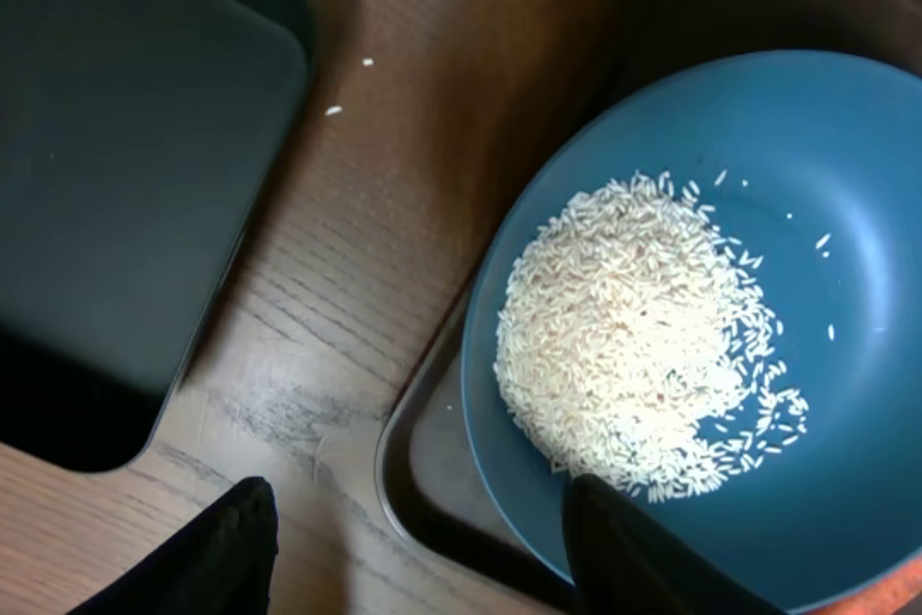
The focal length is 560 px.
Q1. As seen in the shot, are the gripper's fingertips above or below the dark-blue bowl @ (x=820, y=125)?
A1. below

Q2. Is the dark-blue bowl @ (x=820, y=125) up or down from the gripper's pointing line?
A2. up

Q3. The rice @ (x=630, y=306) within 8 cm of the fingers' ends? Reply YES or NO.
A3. NO

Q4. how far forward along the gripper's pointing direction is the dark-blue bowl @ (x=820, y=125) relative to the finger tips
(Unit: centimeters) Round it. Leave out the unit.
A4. 13

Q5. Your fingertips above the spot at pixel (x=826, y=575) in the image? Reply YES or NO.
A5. YES

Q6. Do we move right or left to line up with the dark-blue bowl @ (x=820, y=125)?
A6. right

